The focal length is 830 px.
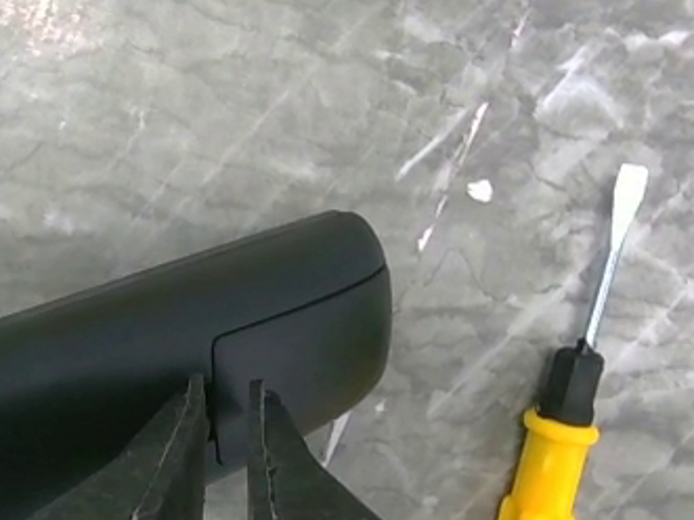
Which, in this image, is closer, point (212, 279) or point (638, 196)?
point (212, 279)

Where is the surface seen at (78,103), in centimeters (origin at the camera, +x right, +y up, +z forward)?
(-6.1, 3.6, 18.5)

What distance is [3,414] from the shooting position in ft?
0.407

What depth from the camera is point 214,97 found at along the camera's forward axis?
0.194 metres

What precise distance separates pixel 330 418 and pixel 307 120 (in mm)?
72

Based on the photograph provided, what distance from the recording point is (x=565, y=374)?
0.715 feet

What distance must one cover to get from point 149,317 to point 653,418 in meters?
0.161

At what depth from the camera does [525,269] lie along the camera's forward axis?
225mm

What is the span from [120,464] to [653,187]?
178 mm

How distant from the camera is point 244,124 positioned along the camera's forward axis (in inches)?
7.77

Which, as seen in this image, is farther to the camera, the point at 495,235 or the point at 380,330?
the point at 495,235

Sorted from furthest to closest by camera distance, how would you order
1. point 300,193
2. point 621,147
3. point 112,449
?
point 621,147
point 300,193
point 112,449

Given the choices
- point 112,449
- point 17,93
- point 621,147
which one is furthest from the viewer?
point 621,147

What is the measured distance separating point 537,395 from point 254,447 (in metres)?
0.135

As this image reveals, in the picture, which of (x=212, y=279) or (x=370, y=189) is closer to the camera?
(x=212, y=279)

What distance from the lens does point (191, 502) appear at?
133mm

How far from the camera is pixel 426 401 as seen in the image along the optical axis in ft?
0.728

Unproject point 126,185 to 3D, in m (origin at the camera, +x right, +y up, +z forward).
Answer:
(-0.052, 0.017, 0.190)

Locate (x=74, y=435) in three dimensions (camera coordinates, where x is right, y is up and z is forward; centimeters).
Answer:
(-4.5, -2.9, 13.3)

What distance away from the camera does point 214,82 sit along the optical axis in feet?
0.636

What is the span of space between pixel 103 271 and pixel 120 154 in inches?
1.10

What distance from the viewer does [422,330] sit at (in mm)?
218

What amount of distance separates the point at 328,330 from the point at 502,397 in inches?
3.06
